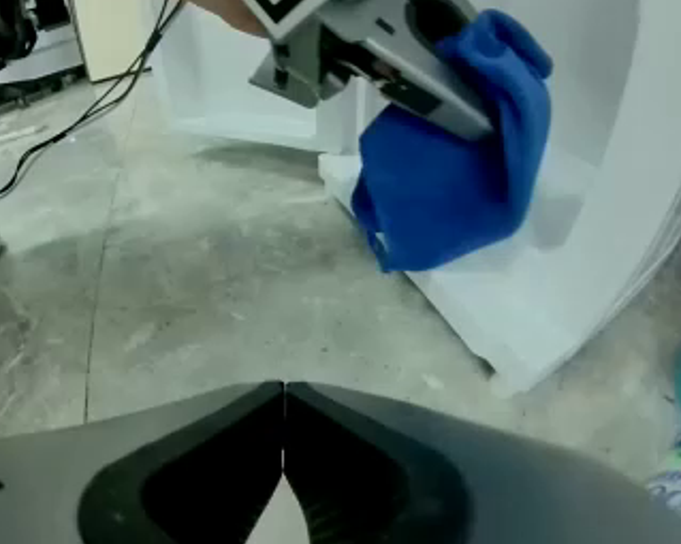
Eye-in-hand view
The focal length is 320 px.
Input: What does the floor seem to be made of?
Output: concrete
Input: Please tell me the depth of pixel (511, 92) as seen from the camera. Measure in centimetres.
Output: 15.0 cm.
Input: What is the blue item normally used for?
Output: wiping and cleaning surfaces
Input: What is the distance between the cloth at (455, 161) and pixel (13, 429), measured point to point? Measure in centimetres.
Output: 36.1 cm.
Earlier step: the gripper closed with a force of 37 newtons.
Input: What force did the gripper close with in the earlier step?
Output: 37 newtons
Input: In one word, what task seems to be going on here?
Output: wiping
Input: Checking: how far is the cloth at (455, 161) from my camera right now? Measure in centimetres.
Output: 19.5 cm.
